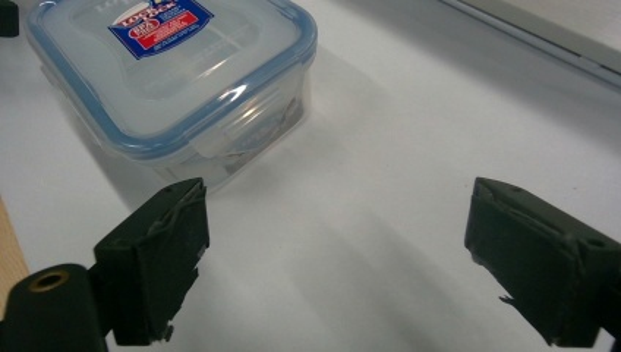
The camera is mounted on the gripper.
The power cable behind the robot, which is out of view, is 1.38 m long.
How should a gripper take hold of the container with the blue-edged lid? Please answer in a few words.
Gently, by two opposite sides
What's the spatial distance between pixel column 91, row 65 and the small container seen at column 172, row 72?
About 1.4 inches apart.
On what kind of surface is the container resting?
A smooth, white surface
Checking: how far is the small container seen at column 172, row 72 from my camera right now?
I'd estimate 4.7 inches.
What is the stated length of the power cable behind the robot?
The power cable is stated to be 1.38 m long.
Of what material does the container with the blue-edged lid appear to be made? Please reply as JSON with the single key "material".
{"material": "plastic"}
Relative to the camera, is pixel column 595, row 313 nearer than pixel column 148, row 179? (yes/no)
yes
